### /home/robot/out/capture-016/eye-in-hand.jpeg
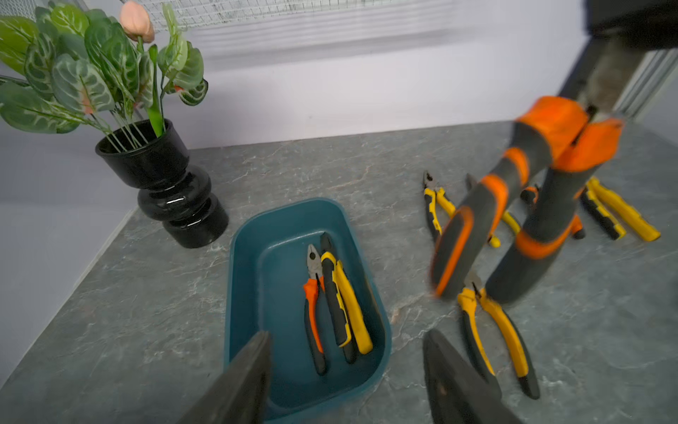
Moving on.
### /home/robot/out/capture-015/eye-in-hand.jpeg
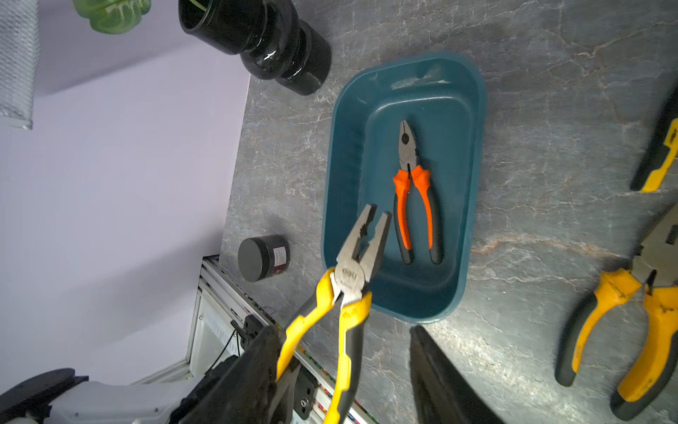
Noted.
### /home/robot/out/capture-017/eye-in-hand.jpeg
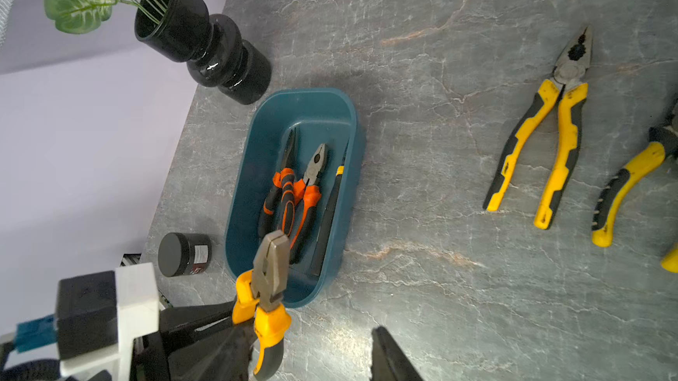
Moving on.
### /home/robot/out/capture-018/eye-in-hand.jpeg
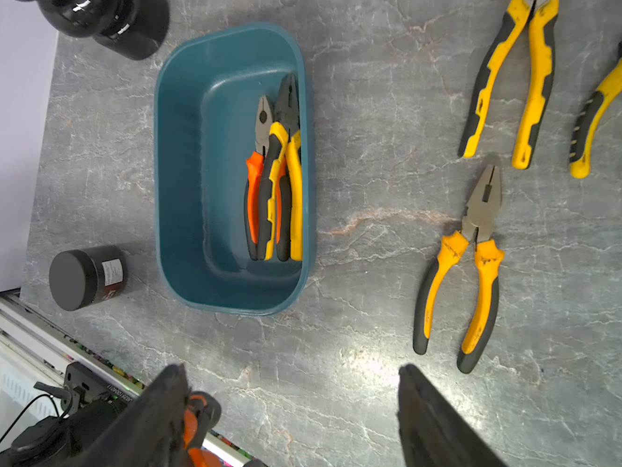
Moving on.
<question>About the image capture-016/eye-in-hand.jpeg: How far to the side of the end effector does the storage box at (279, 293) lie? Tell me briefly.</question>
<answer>My estimate is 90 mm to the left.</answer>
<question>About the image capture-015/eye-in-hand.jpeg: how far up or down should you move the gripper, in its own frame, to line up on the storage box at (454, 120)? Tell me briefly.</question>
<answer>The storage box at (454, 120) is 48 mm up.</answer>
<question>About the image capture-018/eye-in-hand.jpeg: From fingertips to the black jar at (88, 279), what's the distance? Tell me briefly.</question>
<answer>Distance is 370 mm.</answer>
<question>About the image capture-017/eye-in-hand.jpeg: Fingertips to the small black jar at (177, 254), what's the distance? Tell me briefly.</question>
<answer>approx 393 mm</answer>
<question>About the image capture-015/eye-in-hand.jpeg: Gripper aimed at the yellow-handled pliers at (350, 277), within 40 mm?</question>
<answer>yes</answer>
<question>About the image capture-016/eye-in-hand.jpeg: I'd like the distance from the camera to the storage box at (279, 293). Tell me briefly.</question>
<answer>342 mm from the camera.</answer>
